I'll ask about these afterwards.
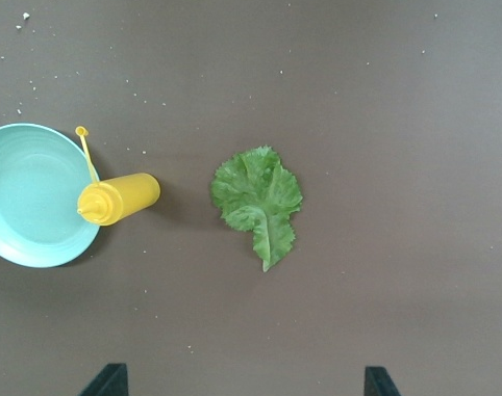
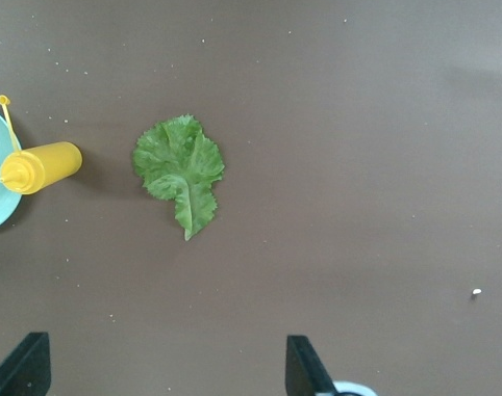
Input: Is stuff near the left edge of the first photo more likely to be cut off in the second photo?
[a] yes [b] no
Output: [a]
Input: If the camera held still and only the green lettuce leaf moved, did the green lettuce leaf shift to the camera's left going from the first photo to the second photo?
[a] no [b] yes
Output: [b]
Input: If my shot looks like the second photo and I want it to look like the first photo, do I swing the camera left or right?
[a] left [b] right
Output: [a]
